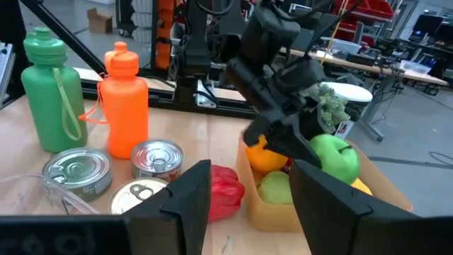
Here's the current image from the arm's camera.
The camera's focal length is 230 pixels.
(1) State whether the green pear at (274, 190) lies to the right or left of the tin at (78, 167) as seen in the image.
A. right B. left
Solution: A. right
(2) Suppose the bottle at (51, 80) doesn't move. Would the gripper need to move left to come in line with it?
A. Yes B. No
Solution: A. Yes
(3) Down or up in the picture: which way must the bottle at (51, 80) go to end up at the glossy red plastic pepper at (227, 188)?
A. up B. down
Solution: B. down
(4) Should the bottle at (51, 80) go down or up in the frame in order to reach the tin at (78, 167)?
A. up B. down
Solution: B. down
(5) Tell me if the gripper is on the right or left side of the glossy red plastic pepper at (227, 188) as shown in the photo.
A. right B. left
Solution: A. right
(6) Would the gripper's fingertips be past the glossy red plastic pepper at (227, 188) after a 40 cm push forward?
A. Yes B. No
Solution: A. Yes
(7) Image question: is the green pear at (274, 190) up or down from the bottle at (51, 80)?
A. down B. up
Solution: A. down
